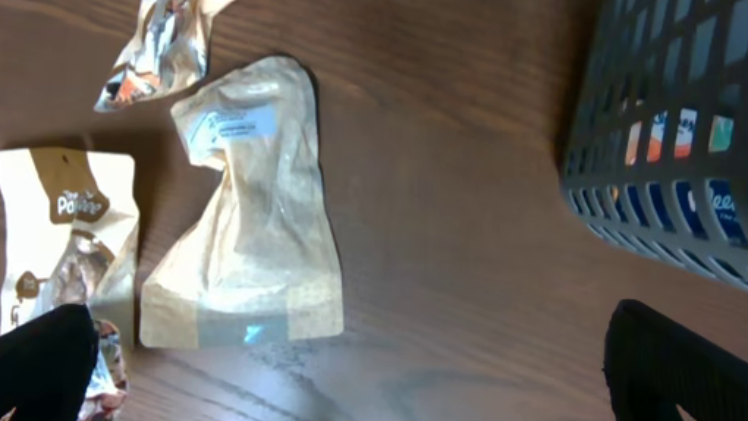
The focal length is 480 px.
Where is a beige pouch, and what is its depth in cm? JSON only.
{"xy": [72, 213], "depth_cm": 38.8}
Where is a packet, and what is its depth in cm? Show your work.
Pixel: (241, 288)
Edges: (226, 76), (243, 344)
Size in the image = √((243 − 226)² + (344 − 76)²) = 269 px
True size ≈ 20.8 cm
Distance from the camera = focal length × true size / size in the image = 480 × 20.8 / 269 = 37.1 cm
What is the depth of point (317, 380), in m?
0.379
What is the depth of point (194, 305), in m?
0.354
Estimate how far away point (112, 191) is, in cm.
35.9
